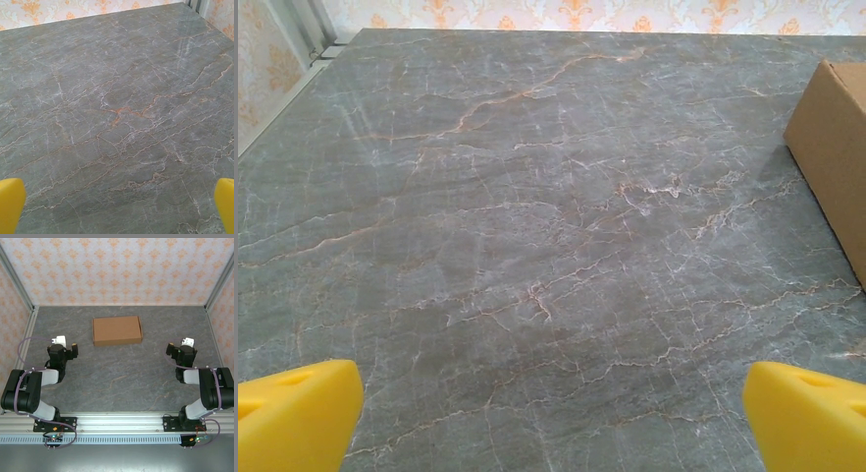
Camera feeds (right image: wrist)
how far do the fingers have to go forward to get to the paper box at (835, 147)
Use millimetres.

147

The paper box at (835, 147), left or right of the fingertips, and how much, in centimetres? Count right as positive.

+15.7

